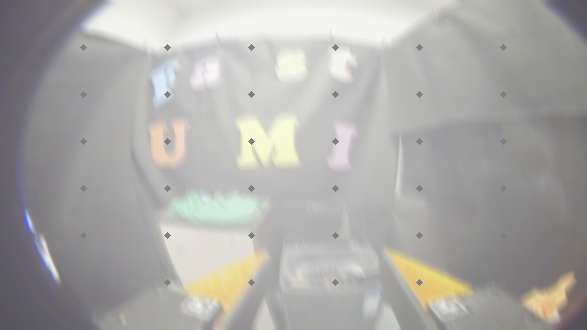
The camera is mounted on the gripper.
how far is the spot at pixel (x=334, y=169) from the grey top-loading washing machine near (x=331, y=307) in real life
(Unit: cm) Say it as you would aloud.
eighty-seven centimetres
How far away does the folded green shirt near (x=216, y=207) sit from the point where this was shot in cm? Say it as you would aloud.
sixty-six centimetres
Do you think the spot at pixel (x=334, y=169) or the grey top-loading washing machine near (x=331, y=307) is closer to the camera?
the grey top-loading washing machine near (x=331, y=307)
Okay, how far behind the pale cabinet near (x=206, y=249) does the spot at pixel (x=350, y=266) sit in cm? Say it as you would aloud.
fourteen centimetres
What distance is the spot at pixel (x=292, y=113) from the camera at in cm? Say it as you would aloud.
one hundred eighteen centimetres
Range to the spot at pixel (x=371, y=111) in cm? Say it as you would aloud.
one hundred nineteen centimetres
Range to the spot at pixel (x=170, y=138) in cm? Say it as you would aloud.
one hundred eighteen centimetres
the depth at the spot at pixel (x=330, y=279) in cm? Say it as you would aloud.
sixty centimetres
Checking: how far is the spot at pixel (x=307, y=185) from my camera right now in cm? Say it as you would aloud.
one hundred twenty-one centimetres
